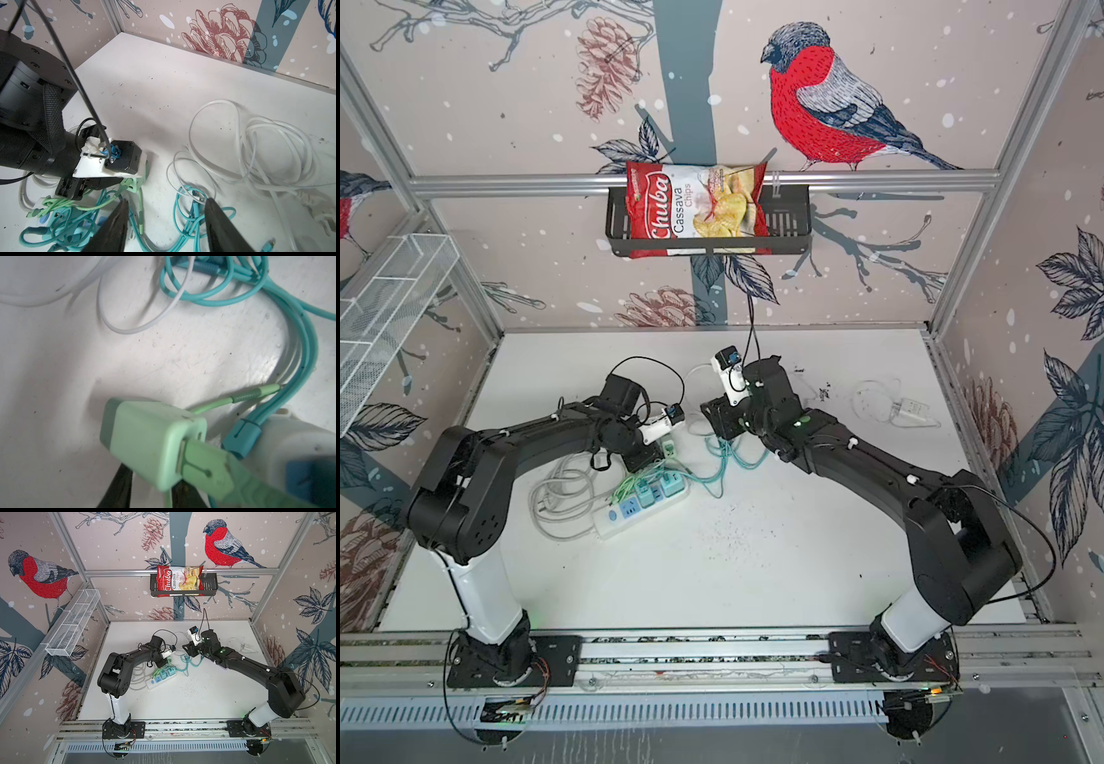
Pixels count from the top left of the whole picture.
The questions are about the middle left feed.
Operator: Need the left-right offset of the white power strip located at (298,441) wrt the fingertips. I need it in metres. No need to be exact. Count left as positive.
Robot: -0.08
